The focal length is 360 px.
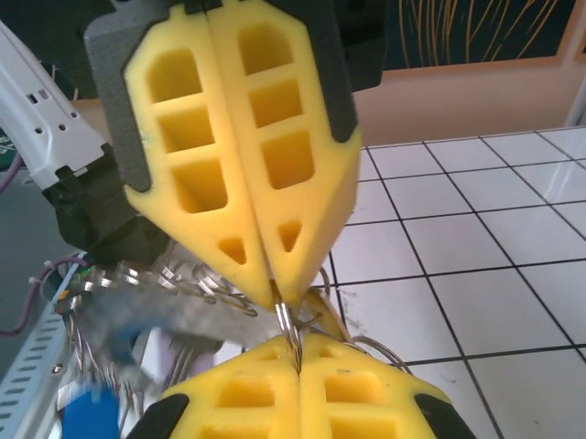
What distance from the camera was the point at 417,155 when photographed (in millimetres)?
601

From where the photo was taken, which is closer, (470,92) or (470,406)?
(470,406)

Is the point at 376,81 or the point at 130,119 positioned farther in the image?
the point at 376,81

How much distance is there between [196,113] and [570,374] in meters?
0.373

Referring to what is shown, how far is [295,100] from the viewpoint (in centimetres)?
7.8

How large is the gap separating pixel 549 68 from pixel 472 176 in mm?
282

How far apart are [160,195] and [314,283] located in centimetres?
33.4

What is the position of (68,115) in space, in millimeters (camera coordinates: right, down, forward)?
(-204, -98, 325)

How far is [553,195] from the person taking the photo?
490 mm

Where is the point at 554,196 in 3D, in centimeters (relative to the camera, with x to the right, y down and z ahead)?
(35.8, -3.7, 49.0)

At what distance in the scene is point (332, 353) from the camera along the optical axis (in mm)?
81

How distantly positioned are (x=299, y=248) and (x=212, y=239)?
0.018 m

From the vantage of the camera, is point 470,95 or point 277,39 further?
point 470,95

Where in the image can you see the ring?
(288, 322)

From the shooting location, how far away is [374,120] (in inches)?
25.74

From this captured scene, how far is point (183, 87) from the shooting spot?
82 mm

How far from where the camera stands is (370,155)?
2.004ft

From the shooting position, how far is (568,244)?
417 millimetres
